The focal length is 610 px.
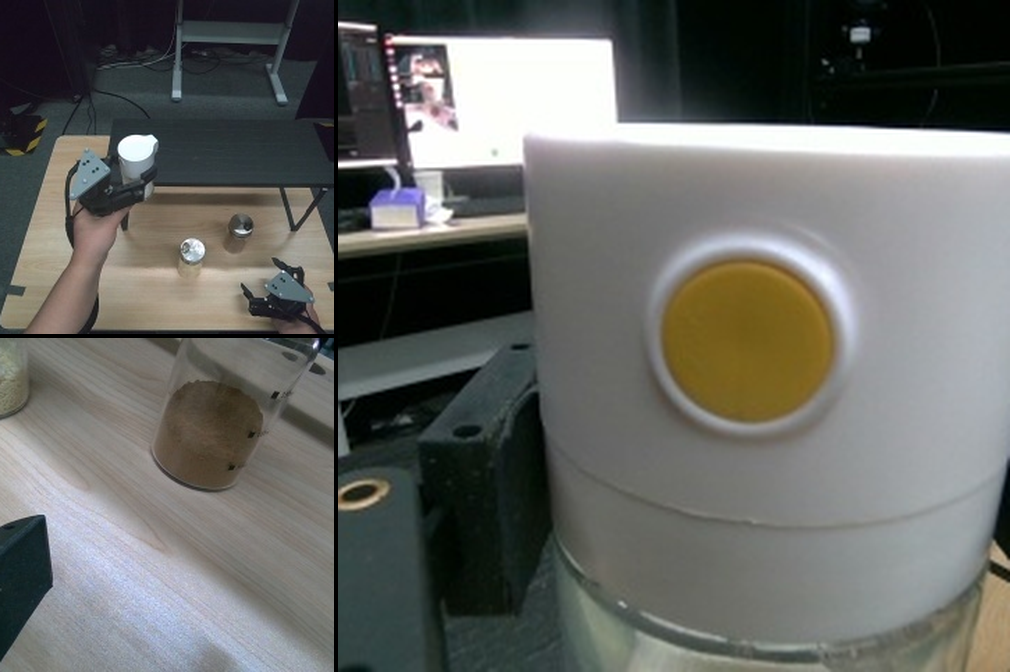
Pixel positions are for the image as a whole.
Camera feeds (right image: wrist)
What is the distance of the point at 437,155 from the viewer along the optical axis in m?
1.675

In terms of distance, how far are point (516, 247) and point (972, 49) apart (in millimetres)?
1344

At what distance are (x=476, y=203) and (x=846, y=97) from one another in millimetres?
975

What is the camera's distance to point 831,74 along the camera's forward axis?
1418 millimetres

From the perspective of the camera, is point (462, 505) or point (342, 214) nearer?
point (462, 505)

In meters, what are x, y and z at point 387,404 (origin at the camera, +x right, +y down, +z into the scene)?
(-0.923, 0.222, 1.981)

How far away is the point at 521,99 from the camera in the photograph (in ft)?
5.684

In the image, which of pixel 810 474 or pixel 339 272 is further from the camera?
pixel 339 272

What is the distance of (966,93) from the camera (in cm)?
120.2

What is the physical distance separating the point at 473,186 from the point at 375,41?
424 millimetres

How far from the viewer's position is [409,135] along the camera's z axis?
5.374 feet

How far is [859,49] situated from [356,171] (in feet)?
4.302

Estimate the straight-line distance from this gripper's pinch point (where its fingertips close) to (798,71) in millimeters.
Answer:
1492

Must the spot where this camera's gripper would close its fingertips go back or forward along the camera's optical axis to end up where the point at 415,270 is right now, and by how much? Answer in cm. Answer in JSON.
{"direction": "forward", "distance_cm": 165.4}

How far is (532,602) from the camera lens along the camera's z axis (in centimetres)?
18.9

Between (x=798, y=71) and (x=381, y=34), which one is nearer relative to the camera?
(x=798, y=71)

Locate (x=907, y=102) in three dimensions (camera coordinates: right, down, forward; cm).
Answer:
(51.2, -51.1, 130.5)

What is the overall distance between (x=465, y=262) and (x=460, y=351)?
0.268 m

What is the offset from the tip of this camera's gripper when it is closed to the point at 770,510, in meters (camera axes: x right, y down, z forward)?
(-0.006, 0.008, -0.061)

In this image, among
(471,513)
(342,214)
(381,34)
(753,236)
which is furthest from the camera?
(381,34)

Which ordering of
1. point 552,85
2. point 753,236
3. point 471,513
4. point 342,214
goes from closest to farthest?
point 753,236 < point 471,513 < point 342,214 < point 552,85

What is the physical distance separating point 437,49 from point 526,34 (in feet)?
0.827

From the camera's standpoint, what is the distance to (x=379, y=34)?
5.106ft

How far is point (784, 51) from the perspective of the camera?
1.441 metres

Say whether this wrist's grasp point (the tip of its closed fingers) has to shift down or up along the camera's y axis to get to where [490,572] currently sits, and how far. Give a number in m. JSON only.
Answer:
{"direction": "down", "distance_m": 0.020}

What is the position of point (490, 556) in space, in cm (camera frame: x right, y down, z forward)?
(-2.1, 2.5, 6.9)

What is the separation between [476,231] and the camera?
1430 mm
